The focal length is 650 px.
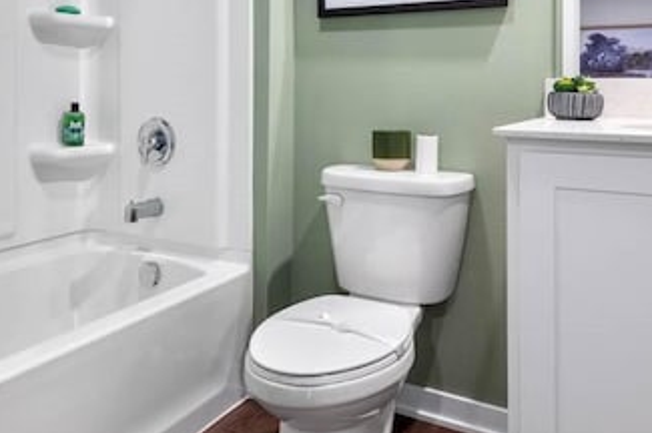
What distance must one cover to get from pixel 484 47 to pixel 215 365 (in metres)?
1.35

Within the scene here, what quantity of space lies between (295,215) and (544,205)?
3.69 ft

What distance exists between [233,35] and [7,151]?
0.90 meters

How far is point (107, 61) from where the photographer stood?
8.17ft

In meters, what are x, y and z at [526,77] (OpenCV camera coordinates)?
(0.61, -0.42, 1.93)

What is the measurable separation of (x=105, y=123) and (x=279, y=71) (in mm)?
788

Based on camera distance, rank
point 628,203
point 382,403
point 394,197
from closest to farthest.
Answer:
point 628,203 < point 382,403 < point 394,197

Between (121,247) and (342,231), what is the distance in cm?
95

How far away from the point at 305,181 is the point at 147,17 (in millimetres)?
861

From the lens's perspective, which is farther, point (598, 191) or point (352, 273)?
point (352, 273)

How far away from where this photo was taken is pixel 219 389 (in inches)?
87.9

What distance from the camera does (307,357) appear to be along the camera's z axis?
5.14ft

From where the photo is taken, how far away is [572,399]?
1467 millimetres

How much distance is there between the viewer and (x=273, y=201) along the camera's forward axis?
228cm

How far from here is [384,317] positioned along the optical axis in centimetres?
177

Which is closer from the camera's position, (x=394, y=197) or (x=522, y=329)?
(x=522, y=329)

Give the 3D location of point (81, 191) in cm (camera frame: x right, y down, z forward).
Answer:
(-97, -10, 255)

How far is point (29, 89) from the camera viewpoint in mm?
2308

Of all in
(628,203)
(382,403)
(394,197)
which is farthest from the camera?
(394,197)

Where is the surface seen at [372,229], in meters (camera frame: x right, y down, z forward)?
(0.14, 0.03, 1.99)

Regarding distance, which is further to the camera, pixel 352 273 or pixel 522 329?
pixel 352 273

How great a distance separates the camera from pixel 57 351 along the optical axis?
1.61 meters

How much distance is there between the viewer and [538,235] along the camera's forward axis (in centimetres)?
145
